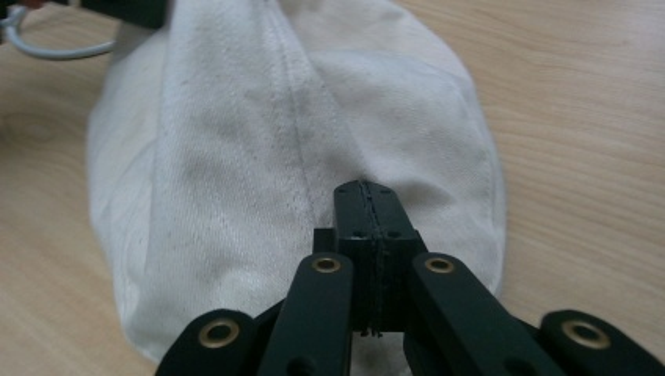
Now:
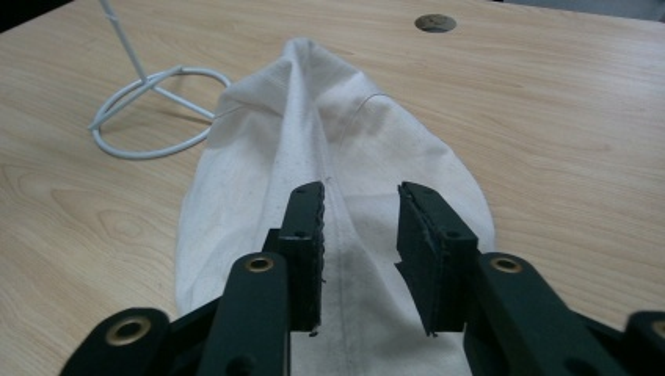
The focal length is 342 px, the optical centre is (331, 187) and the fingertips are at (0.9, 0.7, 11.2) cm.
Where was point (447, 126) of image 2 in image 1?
[433, 21]
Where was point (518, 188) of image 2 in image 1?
[513, 87]
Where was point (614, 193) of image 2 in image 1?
[630, 91]
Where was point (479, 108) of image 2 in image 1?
[473, 4]
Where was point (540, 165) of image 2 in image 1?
[542, 62]
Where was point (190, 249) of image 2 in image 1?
[105, 161]
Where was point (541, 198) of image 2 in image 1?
[541, 97]
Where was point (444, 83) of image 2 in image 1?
out of view
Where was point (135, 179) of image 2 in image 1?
[54, 80]
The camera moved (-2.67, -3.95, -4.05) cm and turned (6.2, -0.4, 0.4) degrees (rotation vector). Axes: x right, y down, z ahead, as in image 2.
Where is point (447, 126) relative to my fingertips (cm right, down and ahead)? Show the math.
Same point in image 1: (433, 21)
Lens distortion: small
Corrected for the turn = (433, 21) rotated by (-6.2, 0.4, -0.4) degrees = (430, 64)
Parallax in y = 64 - 126 = -62 px
Pixels from centre = 64 - 187 = -123 px
Depth = (focal length * move down - pixels from centre * move ahead) / parallax = (342 * (-3.95) - (-123) * (-4.05)) / (-62) = (-1350.9 - 498.15) / (-62) = -1849.05 / (-62) = 29.8 cm
Right of the camera = (x - centre x) * depth / focal length = (447 - 331) * 29.8 / 342 = 10.1 cm
Down from the camera = (y - centre y) * depth / focal length = (126 - 187) * 29.8 / 342 = -5.3 cm
Offset = (right, down, depth) - fingertips = (10.1, -5.3, 29.8) - (0.9, 0.7, 11.2) = (9.2, -6.0, 18.6) cm
Between the fingers? no
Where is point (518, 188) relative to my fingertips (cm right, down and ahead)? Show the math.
Same point in image 1: (513, 87)
Lens distortion: small
Corrected for the turn = (513, 87) rotated by (-6.2, 0.4, -0.4) degrees = (511, 125)
Parallax in y = 125 - 188 = -63 px
Pixels from centre = 125 - 187 = -62 px
Depth = (focal length * move down - pixels from centre * move ahead) / parallax = (342 * (-3.95) - (-62) * (-4.05)) / (-63) = (-1350.9 - 251.1) / (-63) = -1602 / (-63) = 25.4 cm
Right of the camera = (x - centre x) * depth / focal length = (518 - 331) * 25.4 / 342 = 13.9 cm
Down from the camera = (y - centre y) * depth / focal length = (188 - 187) * 25.4 / 342 = 0.1 cm
Offset = (right, down, depth) - fingertips = (13.9, 0.1, 25.4) - (0.9, 0.7, 11.2) = (13.0, -0.6, 14.2) cm
Between the fingers? no
